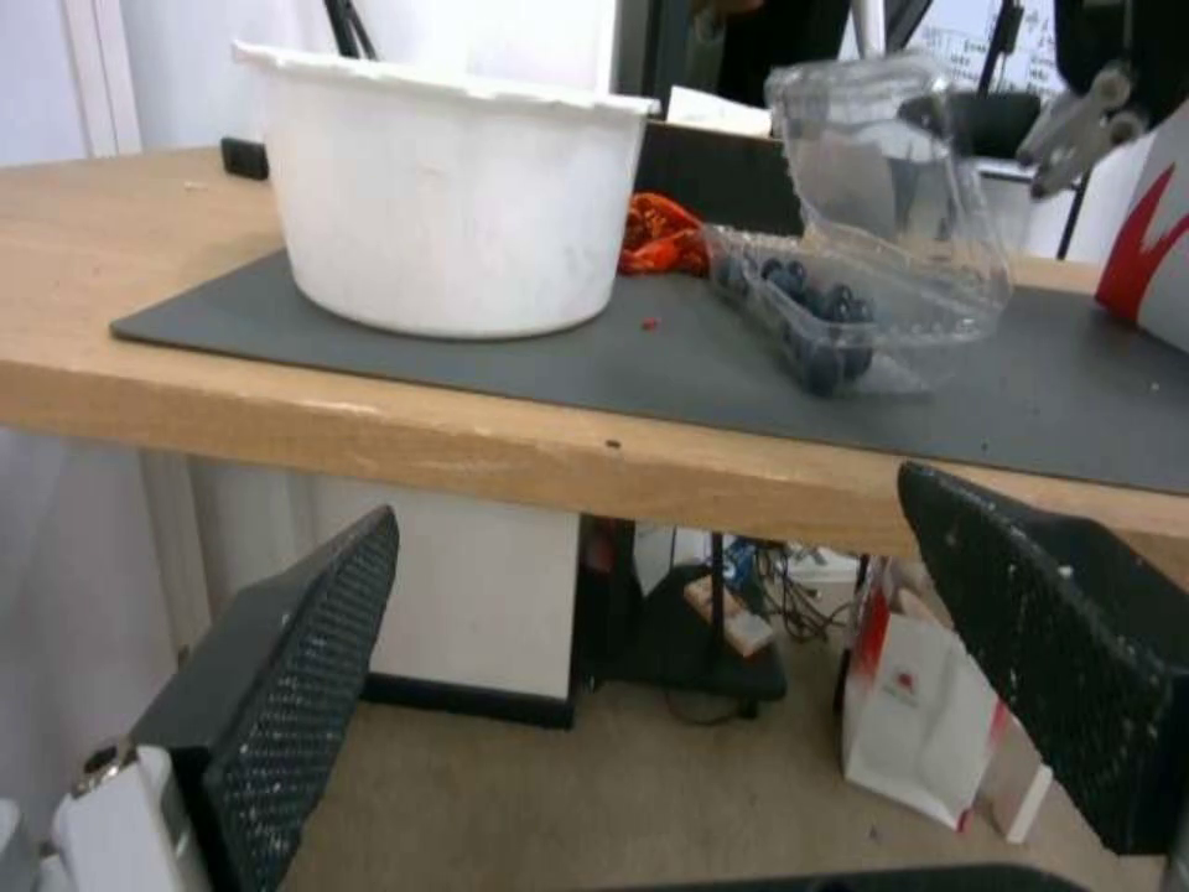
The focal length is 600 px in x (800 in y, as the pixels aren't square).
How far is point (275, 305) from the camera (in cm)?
31.0
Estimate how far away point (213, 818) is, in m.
0.063
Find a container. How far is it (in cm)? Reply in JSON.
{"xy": [452, 206], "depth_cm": 26.5}
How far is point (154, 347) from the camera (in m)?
0.257
